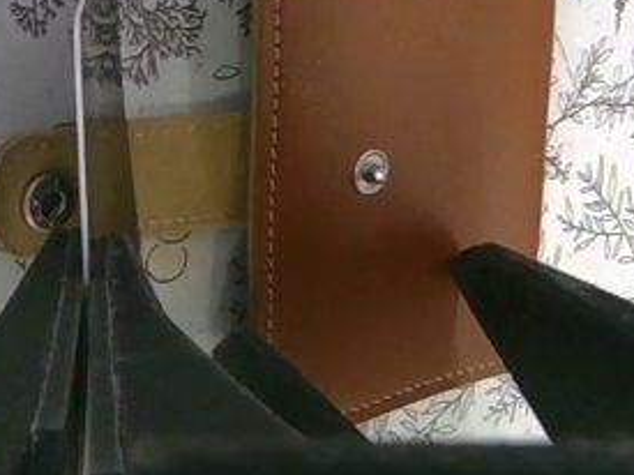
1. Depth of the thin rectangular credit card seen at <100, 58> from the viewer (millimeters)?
159
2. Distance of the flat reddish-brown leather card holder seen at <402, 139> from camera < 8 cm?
Nope.
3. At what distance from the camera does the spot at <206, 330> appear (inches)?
7.6
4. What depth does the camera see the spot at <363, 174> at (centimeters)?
19.2
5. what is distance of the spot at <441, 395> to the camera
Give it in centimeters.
24.5
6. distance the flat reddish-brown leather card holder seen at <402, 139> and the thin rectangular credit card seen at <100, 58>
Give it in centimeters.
6.5
